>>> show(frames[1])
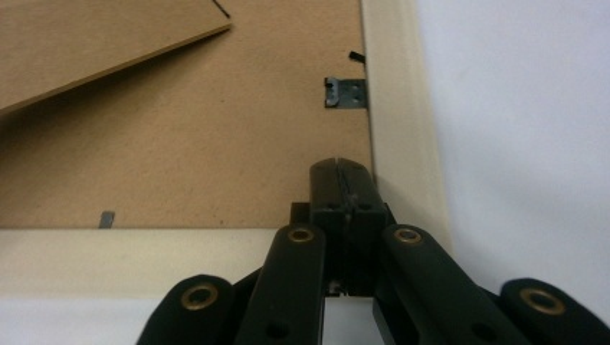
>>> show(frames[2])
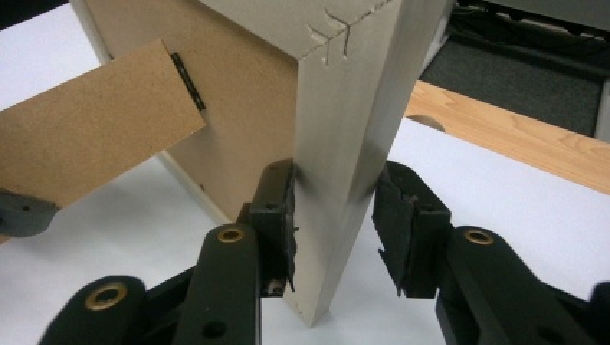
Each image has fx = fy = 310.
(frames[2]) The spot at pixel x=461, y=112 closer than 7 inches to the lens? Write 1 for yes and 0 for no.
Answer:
0
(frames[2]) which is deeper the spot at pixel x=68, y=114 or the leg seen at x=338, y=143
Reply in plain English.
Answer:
It would be the spot at pixel x=68, y=114.
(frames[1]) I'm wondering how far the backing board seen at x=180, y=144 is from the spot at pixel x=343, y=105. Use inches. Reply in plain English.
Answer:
Around 2.9 inches, point to point.
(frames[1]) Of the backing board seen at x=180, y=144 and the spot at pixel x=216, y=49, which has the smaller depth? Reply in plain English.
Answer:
That's the backing board seen at x=180, y=144.
